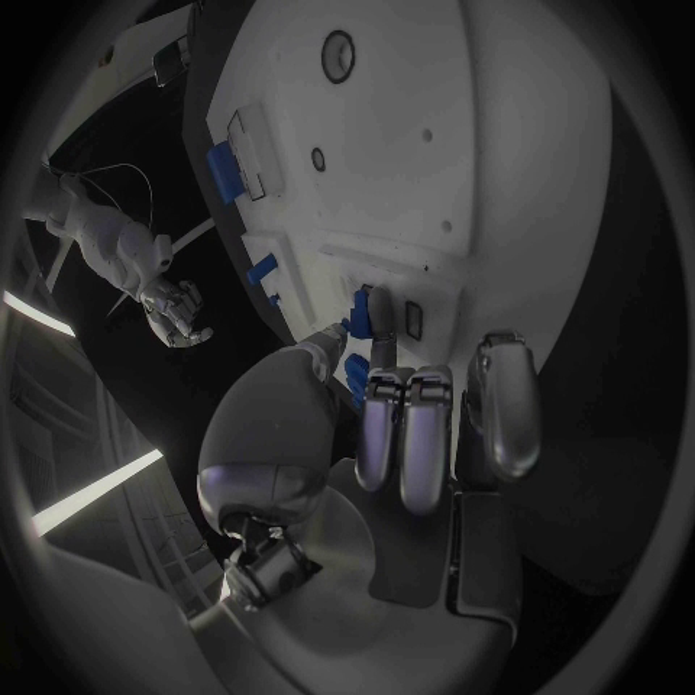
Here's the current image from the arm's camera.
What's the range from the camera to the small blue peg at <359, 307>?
I'd estimate 12.6 cm.

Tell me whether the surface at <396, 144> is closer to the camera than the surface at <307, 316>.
Yes

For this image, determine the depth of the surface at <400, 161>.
That's 6.8 cm.

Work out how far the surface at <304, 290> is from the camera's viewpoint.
I'd estimate 23.1 cm.

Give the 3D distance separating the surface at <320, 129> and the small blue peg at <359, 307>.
Somewhere around 9.0 cm.

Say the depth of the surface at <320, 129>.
I'd estimate 8.3 cm.

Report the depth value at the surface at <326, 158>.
9.3 cm from the camera.

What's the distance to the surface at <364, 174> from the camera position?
Depth: 8.4 cm.

